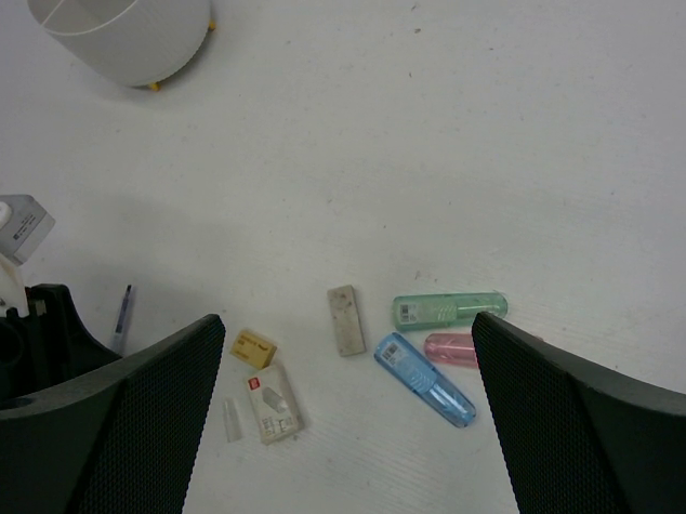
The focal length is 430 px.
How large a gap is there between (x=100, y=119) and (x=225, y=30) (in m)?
0.167

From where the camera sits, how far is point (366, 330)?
0.338 m

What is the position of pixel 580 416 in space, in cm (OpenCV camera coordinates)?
(4.5, 3.0, 7.9)

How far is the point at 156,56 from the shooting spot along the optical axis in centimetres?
40.9

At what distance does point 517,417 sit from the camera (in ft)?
0.358

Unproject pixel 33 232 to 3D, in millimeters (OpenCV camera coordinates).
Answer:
(-194, -16, 267)

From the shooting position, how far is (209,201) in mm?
406

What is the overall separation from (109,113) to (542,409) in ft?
1.687

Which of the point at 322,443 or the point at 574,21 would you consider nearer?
the point at 322,443

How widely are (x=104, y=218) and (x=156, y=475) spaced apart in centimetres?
39.9

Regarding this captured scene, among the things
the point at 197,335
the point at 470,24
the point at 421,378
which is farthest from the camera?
the point at 470,24

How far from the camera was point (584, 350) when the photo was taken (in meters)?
0.296

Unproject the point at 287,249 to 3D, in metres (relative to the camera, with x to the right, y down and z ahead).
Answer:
(-0.048, -0.007, 0.373)

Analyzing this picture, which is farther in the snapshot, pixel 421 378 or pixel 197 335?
pixel 421 378

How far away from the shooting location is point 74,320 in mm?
300

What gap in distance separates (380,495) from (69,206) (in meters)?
0.412

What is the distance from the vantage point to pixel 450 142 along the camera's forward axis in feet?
1.182

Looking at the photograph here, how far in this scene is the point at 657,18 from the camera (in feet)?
1.122

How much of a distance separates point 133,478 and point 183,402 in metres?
0.026

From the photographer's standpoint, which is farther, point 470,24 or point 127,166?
point 127,166

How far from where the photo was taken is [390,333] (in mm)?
333

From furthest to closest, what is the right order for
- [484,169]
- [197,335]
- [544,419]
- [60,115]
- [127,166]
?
[60,115] → [127,166] → [484,169] → [197,335] → [544,419]

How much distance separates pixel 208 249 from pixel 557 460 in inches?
13.87
